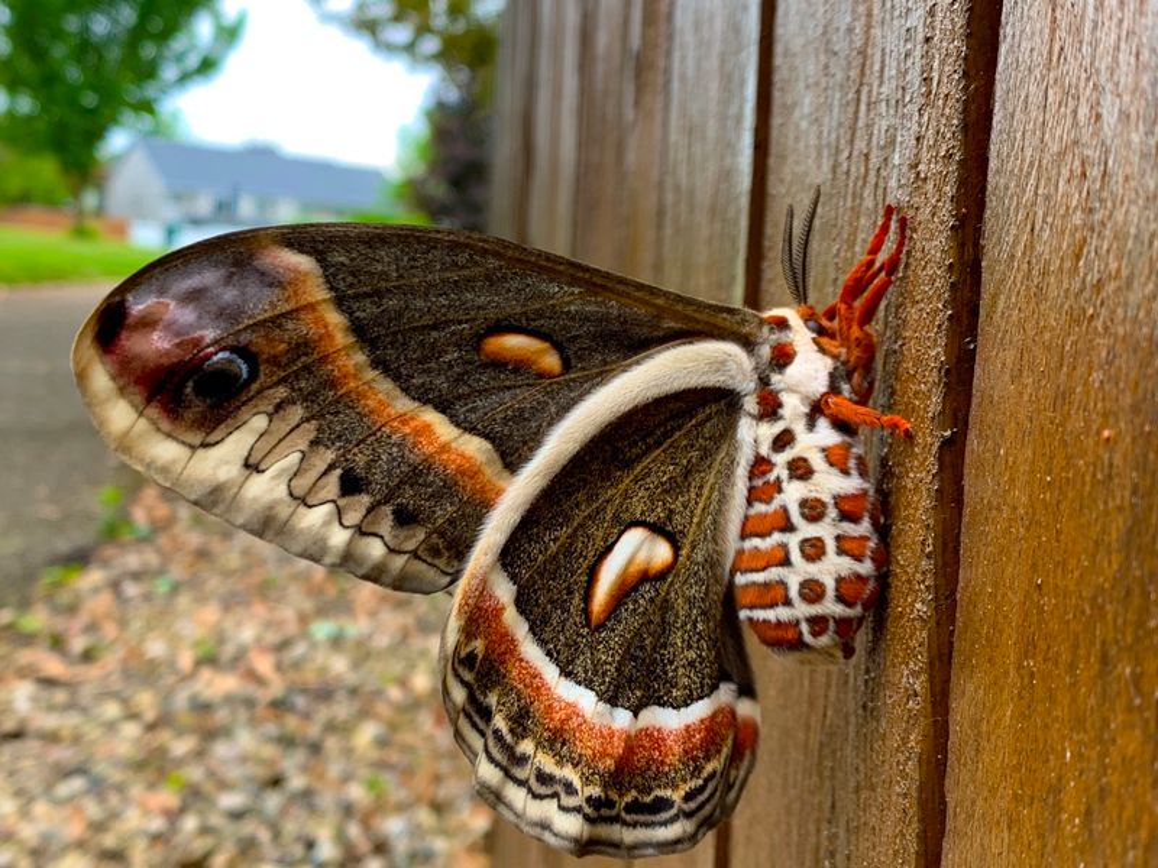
Relative to the camera, the moth sits at a depth of 0.154 m.
